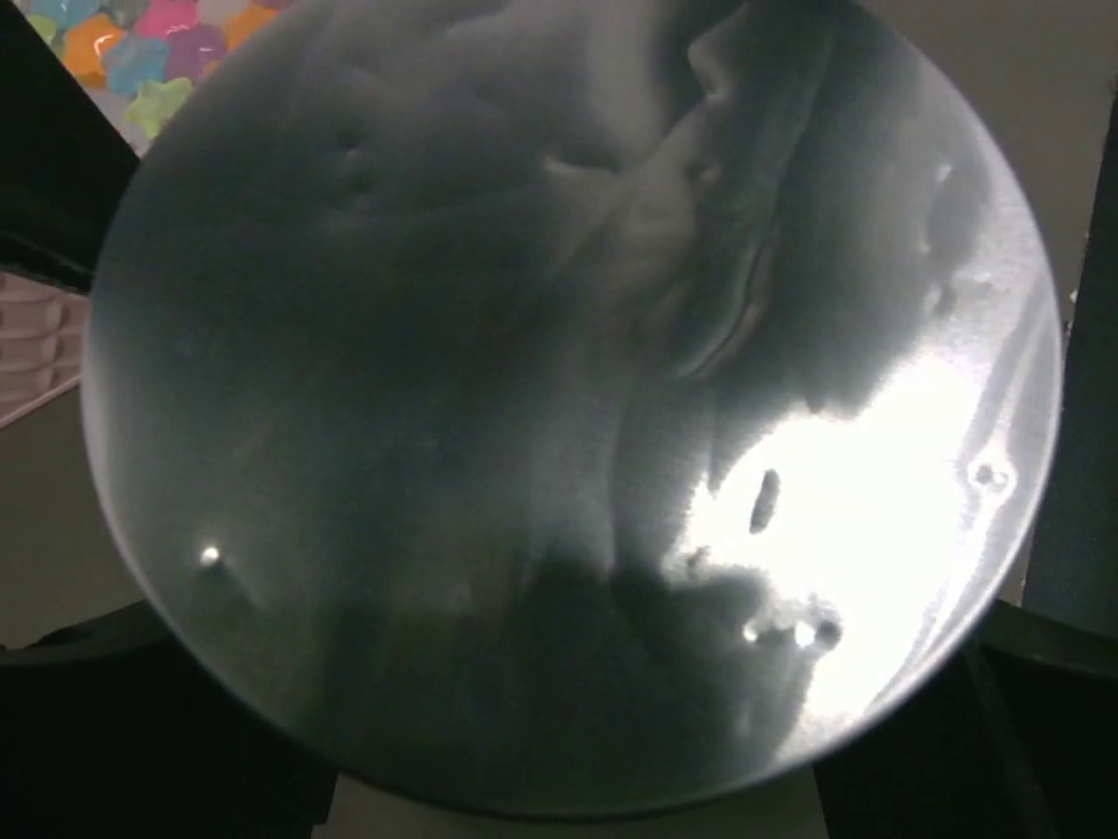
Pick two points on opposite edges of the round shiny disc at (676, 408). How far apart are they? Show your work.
Actual size ~ 8.3 cm
Endpoints: (84, 408), (1055, 408)
Size in the image = 1055 - 84 = 971 px
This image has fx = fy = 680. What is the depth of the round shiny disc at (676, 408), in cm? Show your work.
Depth = focal length * actual size / size in the image = 680 * 8.3 / 971 = 5.8 cm
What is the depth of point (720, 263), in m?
0.06
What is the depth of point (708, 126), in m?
0.06
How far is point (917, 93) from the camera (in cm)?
6.3
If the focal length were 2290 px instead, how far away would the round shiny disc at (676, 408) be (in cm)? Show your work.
Depth = focal length * actual size / size in the image = 2290 * 8.3 / 971 = 19.6 cm
